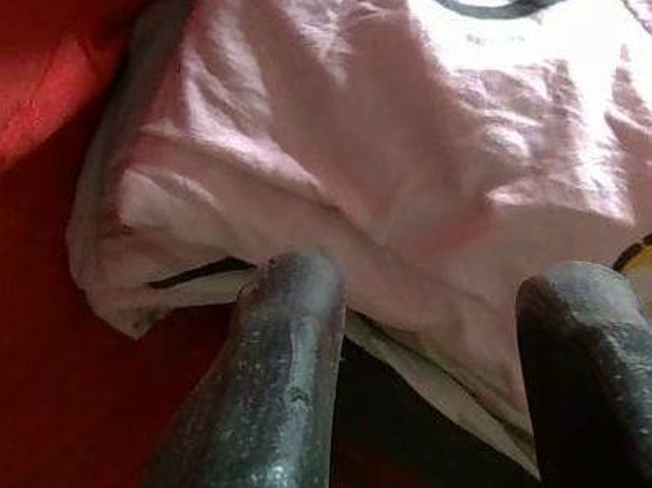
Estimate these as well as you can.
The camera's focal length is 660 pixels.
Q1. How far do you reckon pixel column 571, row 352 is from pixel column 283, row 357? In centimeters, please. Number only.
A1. 3.4

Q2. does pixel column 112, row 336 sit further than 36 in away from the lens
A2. no

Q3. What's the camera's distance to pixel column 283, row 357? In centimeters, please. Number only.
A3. 7.0

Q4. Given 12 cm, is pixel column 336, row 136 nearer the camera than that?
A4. no

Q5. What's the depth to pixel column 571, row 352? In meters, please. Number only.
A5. 0.074

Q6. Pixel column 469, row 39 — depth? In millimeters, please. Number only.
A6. 269

